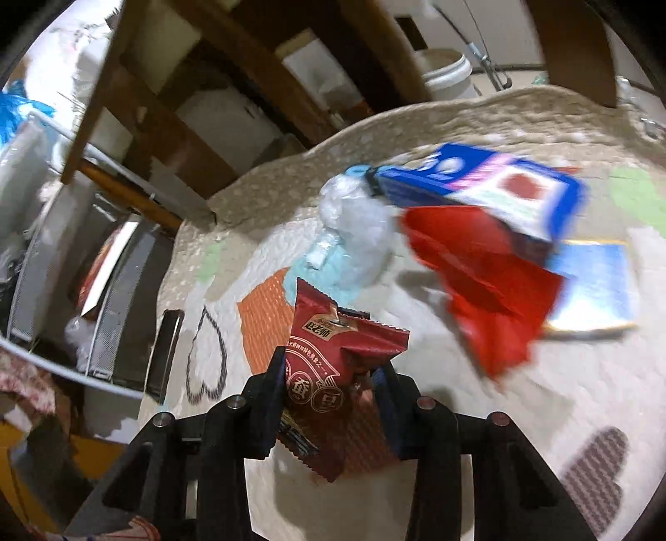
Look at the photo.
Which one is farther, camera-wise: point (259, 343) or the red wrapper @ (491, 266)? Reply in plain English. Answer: Point (259, 343), it's more distant.
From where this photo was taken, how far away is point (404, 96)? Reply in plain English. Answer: It's roughly 166mm from the lens.
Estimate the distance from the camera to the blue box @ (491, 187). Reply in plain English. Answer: 99mm.
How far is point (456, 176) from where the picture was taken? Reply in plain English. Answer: Around 118mm.
